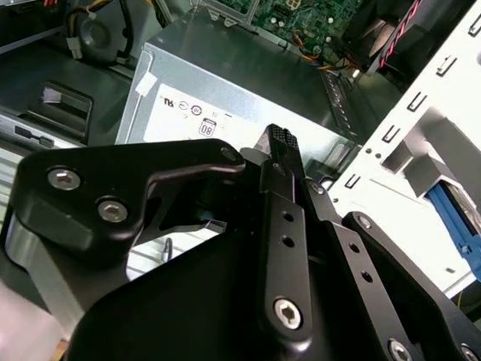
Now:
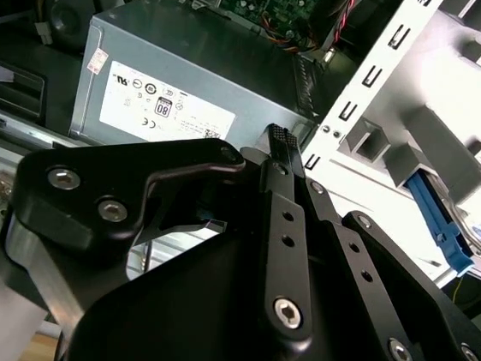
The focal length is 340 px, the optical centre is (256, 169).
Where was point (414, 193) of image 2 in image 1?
[436, 204]
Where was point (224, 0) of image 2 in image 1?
[254, 17]
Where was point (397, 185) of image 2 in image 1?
[418, 196]
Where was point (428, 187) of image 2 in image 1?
[450, 198]
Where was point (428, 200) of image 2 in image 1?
[451, 211]
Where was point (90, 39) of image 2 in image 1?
[141, 63]
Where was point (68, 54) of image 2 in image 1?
[98, 69]
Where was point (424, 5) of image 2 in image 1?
[473, 36]
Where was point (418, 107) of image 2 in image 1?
[440, 120]
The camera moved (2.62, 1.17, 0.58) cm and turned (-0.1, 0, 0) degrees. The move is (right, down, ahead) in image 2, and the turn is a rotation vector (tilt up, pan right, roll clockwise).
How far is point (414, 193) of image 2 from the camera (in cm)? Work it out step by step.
Match in image 1: (436, 204)
Lens distortion: small
With the camera's turn undone = (436, 204) rotated by (0.1, 0, 0) degrees = (436, 203)
Parallax in x = 436 - 414 = 22 px
Pixels from centre = 436 - 256 = 180 px
Depth = (focal length * move right - pixels from centre * move ahead) / parallax = (340 * 2.62 - 180 * 0.58) / 22 = (890.8 - 104.4) / 22 = 786.4 / 22 = 35.7 cm
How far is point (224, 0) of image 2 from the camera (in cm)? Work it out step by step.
Match in image 1: (254, 17)
Lens distortion: small
With the camera's turn undone = (254, 17) rotated by (0.1, 0, 0) degrees = (254, 16)
Parallax in x = 254 - 224 = 30 px
Pixels from centre = 254 - 256 = -2 px
Depth = (focal length * move right - pixels from centre * move ahead) / parallax = (340 * 2.62 - (-2) * 0.58) / 30 = (890.8 - (-1.16)) / 30 = 891.96 / 30 = 29.7 cm
